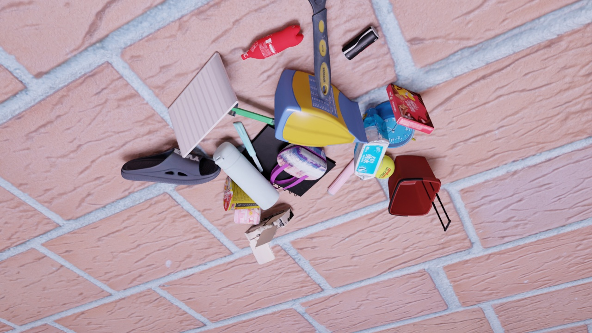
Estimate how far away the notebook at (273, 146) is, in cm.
117.2
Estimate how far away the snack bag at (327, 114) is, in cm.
96.5
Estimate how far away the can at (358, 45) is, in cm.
91.5
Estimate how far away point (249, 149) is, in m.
1.101
